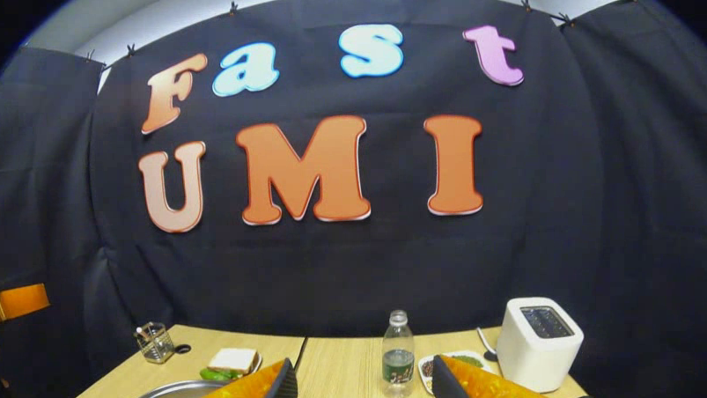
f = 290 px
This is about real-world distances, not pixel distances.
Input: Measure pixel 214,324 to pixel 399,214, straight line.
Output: about 699 mm
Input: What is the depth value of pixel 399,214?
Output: about 730 mm
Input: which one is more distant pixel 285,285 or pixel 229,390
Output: pixel 285,285
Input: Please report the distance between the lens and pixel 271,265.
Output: about 733 mm
